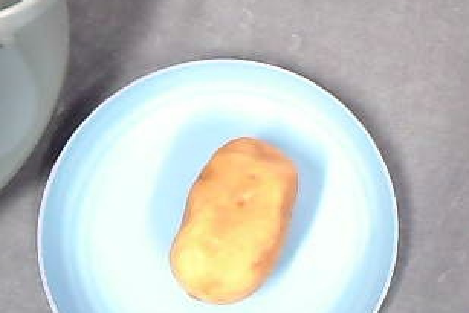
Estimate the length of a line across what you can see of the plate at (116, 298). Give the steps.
Physical size ≈ 20.0 cm
Opposite edges: (38, 235), (397, 235)
Size in the image = 397 − 38 = 359 px
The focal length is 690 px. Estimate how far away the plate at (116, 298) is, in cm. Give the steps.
Depth = focal length × physical size / size in the image = 690 × 20.0 / 359 = 38.4 cm
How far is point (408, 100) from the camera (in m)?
0.42
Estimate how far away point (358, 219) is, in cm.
39.9
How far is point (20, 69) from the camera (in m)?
0.35
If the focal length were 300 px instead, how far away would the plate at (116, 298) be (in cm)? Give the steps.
Depth = focal length × physical size / size in the image = 300 × 20.0 / 359 = 16.7 cm
